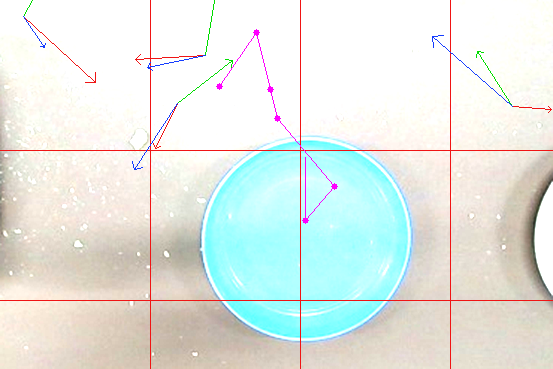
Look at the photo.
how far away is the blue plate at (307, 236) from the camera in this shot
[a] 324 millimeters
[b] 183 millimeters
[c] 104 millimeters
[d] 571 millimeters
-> d
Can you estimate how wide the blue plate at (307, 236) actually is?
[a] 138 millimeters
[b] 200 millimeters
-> b
